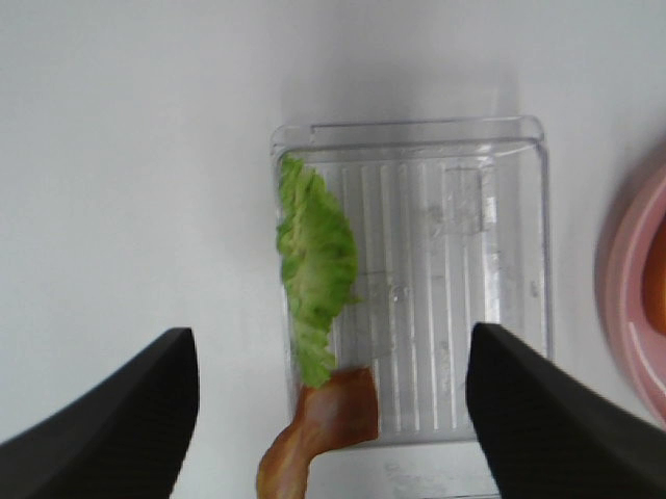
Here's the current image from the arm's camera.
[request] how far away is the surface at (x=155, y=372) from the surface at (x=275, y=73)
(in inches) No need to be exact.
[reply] 9 in.
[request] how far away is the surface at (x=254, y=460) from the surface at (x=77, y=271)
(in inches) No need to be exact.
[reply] 6 in.
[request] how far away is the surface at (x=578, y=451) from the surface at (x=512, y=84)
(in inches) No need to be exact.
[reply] 10 in.
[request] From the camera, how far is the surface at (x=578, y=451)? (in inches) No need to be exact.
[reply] 3 in.
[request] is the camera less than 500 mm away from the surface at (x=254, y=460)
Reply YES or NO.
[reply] YES.
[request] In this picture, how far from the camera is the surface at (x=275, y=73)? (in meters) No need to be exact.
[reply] 0.29 m.
